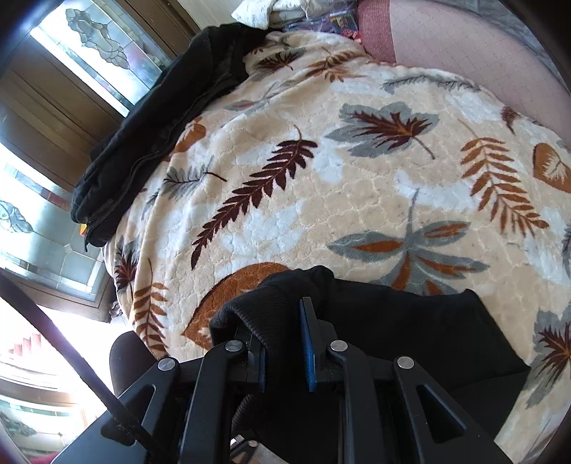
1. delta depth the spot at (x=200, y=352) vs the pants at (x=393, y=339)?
Just about 7.6 cm.
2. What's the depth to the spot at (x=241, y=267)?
That's 24.4 cm.
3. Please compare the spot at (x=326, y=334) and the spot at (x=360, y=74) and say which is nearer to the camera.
The spot at (x=326, y=334).
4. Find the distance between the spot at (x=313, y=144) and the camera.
Roughly 26.9 cm from the viewpoint.
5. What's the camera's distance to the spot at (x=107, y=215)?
That's 36.3 cm.
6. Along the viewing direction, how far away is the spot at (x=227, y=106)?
Estimated at 38.2 cm.
